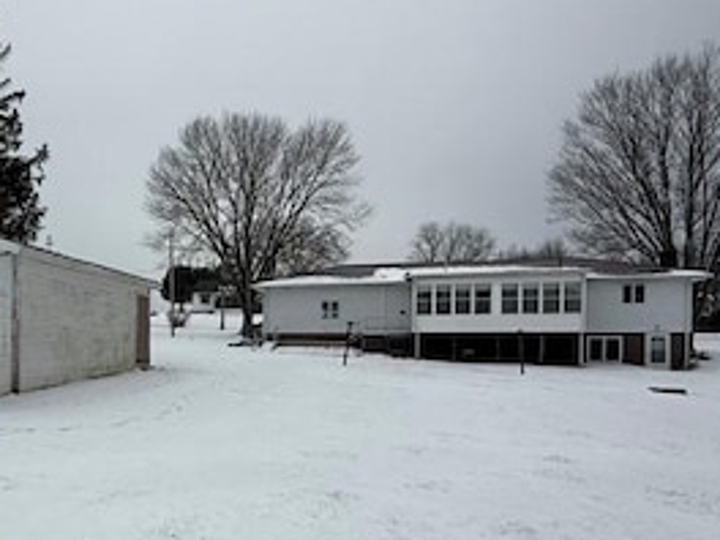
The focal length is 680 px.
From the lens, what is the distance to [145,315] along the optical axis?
2118 centimetres

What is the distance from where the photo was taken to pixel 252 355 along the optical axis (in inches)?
1032

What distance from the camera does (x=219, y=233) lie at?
40.5 meters

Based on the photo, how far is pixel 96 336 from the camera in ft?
57.0

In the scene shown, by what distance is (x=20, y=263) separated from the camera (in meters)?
13.5

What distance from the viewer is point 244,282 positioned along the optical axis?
39016 mm

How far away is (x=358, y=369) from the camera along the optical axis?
902 inches

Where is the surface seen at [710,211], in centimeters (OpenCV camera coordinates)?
(1680, -245, 4058)

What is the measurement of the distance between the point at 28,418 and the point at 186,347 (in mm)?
19800

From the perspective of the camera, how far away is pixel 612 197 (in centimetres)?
4080

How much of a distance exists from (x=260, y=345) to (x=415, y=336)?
289 inches

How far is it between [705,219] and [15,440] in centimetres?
3871

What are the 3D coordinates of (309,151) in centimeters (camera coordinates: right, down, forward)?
(-347, -680, 4209)

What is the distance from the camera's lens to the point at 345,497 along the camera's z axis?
7112mm

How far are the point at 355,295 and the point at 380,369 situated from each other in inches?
380

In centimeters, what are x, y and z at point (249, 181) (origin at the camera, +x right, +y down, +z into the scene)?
(-685, -507, 4075)
